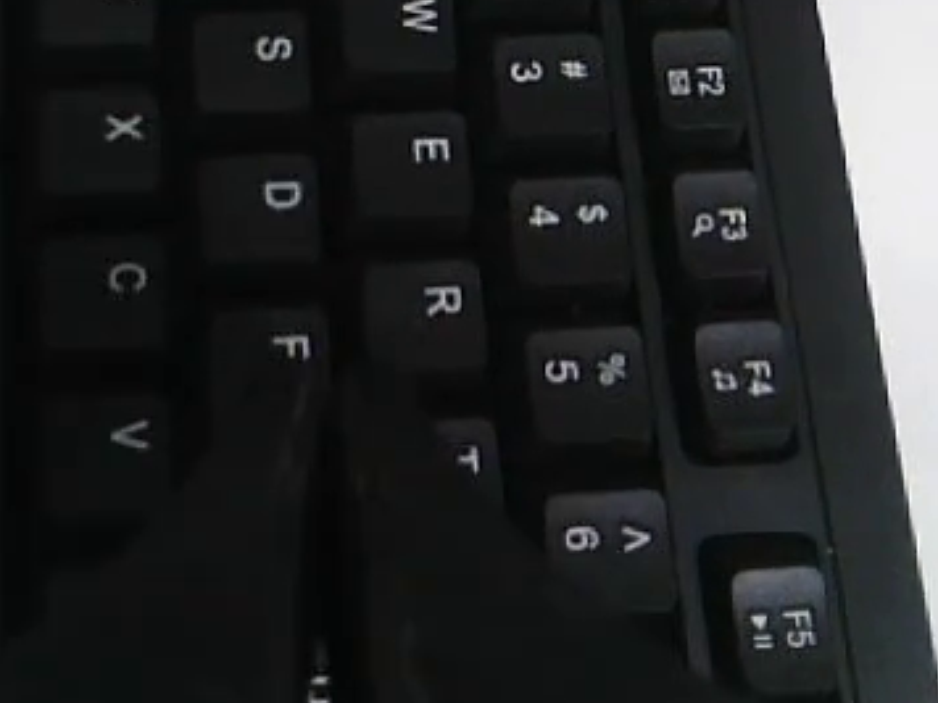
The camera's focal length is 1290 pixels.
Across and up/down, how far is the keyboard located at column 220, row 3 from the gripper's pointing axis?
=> 0.012 m left, then 0.035 m up
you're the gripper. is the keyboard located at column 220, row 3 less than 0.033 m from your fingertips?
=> No
